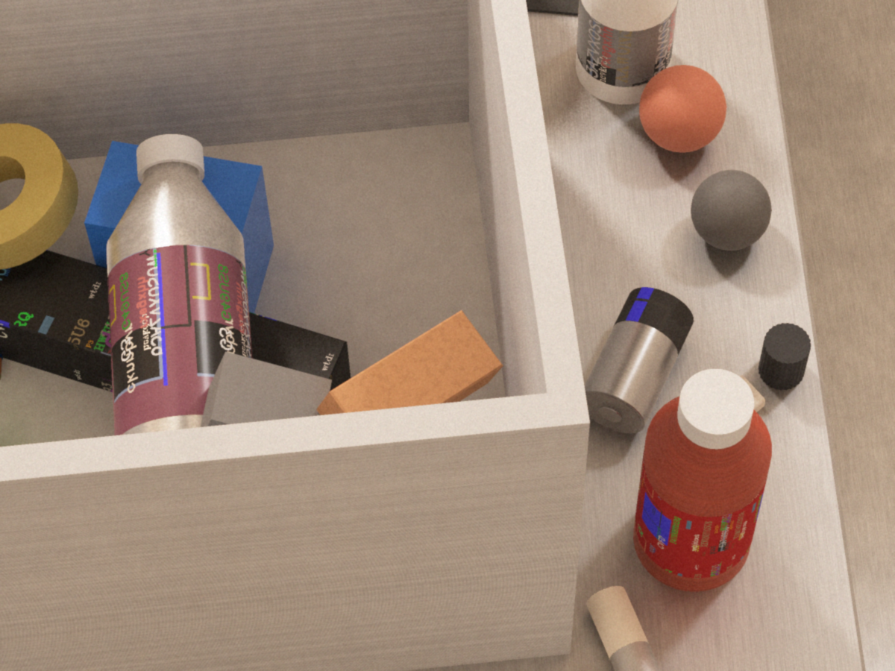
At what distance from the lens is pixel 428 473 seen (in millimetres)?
857

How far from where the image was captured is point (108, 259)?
3.347ft

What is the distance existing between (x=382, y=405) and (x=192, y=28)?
24.0 cm

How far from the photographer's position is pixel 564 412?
2.747 feet

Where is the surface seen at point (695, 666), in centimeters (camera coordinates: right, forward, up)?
(10.9, 102.2, -14.6)

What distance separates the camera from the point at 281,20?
42.43 inches

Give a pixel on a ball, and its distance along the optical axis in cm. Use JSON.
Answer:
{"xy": [731, 209], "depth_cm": 109.8}

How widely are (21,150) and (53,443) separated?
280 millimetres

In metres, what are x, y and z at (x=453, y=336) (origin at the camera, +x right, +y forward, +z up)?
(0.002, 0.956, 0.000)

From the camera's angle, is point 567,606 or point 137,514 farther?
point 567,606

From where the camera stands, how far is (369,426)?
0.836 meters

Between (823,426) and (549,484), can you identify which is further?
(823,426)

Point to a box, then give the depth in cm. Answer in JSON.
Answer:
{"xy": [421, 372], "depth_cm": 94.5}

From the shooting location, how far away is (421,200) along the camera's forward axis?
114.2 cm

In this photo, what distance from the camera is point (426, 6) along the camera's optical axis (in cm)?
108.0

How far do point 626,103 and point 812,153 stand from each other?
41.38 inches

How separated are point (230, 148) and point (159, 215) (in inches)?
6.24

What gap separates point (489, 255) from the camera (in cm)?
110.3

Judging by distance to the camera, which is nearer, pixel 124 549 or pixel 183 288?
pixel 124 549
